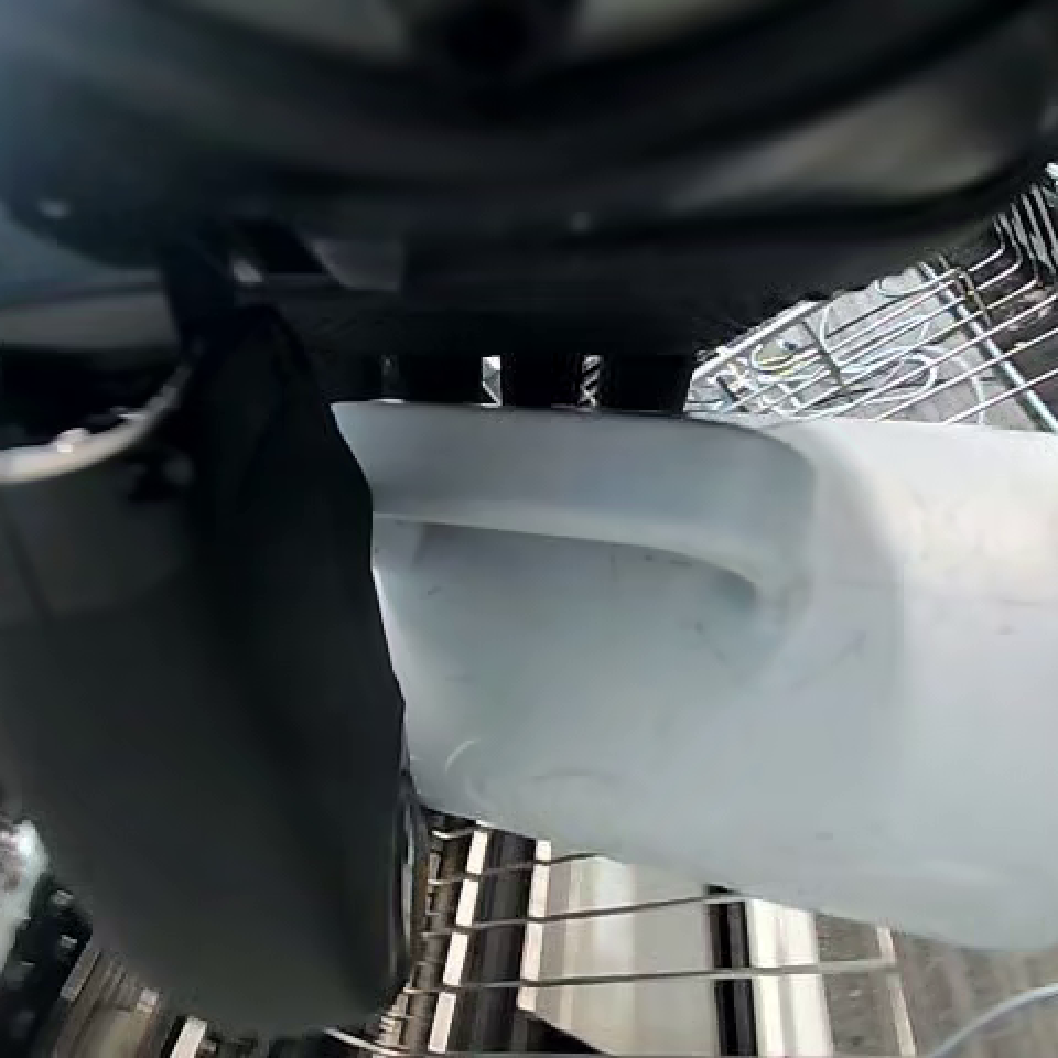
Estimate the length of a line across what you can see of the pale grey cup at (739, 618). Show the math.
Physical span ≈ 6.1 cm
Edges: (730, 887), (746, 420)
Span in pixels = √((746 - 730)² + (887 - 420)²) = 467 px
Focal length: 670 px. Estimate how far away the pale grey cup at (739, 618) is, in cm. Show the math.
Depth = focal length · physical span / span in pixels = 670 · 6.1 / 467 = 8.8 cm
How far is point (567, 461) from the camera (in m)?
0.081
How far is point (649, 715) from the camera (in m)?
0.088
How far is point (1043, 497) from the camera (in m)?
0.084
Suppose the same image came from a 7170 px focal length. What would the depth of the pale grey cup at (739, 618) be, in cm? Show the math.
Depth = focal length · physical span / span in pixels = 7170 · 6.1 / 467 = 93.7 cm
